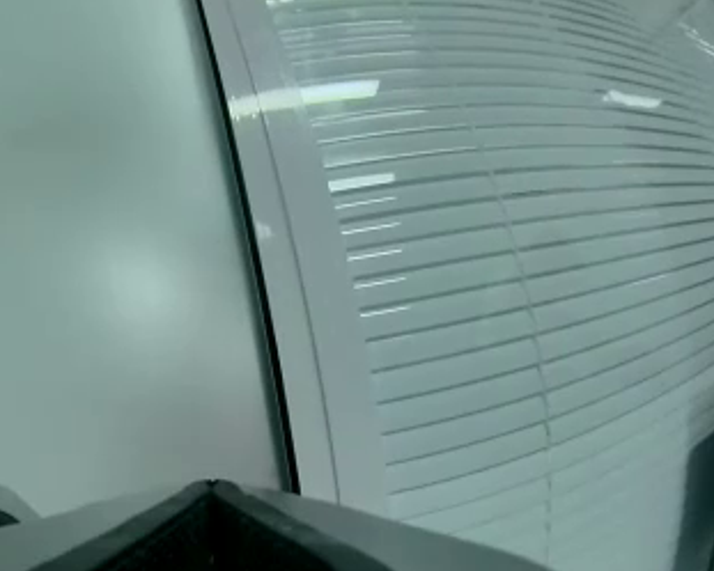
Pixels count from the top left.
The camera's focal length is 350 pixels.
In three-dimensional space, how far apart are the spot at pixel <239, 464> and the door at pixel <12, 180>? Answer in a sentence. The distance is about 13.2 inches.
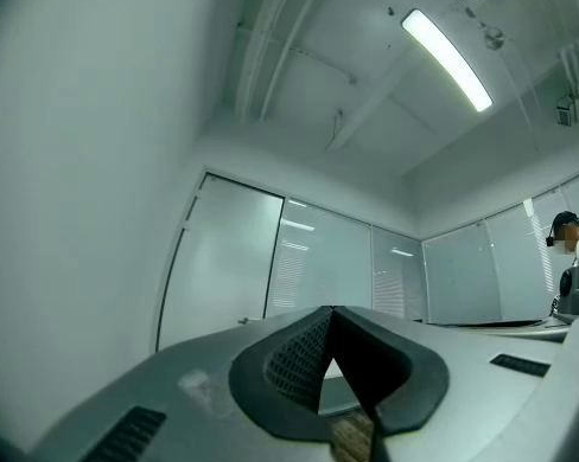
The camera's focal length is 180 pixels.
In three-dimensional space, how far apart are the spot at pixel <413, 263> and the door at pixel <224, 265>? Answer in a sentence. The distance is about 108.1 inches.
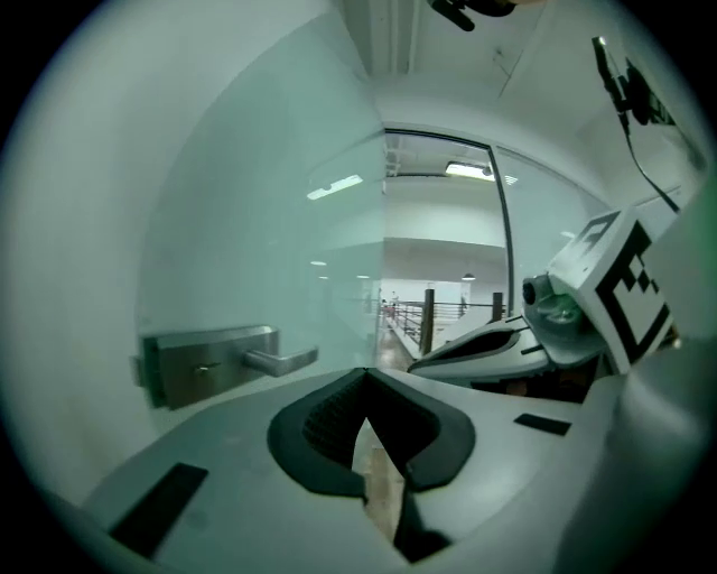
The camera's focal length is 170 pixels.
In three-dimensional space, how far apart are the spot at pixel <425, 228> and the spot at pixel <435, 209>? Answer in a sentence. The distance is about 17.4 inches.
